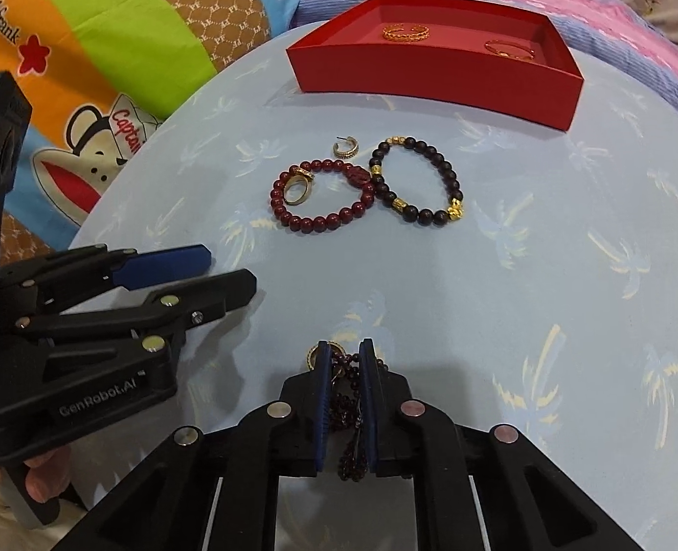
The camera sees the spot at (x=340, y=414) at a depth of 11.6 cm.
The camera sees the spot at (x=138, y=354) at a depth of 6.9 cm.
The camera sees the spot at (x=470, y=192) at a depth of 15.7 cm.
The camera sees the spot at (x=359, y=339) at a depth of 13.5 cm.
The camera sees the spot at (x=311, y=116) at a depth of 22.5 cm.
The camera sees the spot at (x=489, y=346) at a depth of 11.9 cm.
